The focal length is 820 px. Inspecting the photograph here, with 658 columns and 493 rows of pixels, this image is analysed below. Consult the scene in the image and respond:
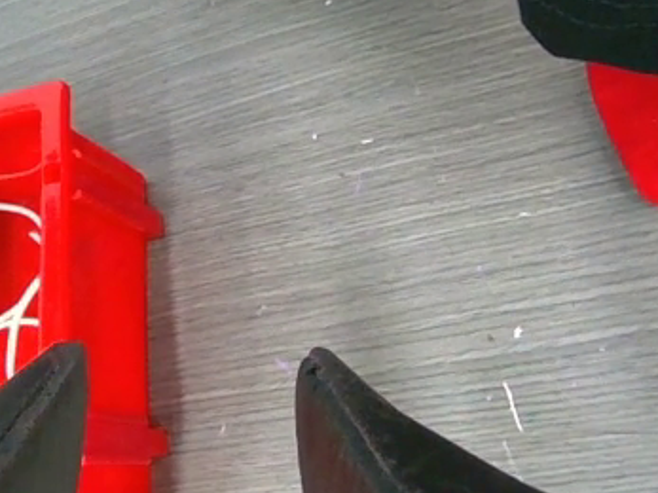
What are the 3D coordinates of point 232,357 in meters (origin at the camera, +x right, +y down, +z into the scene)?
(-0.038, 0.043, 0.317)

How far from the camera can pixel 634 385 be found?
276mm

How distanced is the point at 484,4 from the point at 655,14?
193 millimetres

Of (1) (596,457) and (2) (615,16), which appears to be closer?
(2) (615,16)

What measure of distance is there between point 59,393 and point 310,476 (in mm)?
41

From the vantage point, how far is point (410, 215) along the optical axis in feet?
1.020

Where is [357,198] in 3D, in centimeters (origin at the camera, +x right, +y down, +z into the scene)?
(0.9, -1.8, 31.8)

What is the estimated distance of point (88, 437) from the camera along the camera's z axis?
25.5 centimetres

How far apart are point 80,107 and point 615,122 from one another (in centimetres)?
22.3

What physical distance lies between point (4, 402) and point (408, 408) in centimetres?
20.4

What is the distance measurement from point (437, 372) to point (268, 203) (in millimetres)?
93

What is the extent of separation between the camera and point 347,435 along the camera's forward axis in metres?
0.100

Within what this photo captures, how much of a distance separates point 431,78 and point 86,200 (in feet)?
0.452

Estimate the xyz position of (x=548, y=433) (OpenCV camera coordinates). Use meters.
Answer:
(0.070, 0.061, 0.280)

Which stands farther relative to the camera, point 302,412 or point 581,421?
point 581,421

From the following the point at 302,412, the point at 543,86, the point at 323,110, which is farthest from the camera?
the point at 323,110

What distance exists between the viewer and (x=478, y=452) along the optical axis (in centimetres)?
28.4

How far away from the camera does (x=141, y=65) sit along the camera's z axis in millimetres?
362

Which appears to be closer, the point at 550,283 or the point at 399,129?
the point at 550,283

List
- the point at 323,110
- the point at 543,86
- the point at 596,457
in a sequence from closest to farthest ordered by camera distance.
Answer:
the point at 596,457 < the point at 543,86 < the point at 323,110

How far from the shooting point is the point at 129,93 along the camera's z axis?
360 mm

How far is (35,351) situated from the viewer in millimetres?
340

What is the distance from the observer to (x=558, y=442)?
279 millimetres
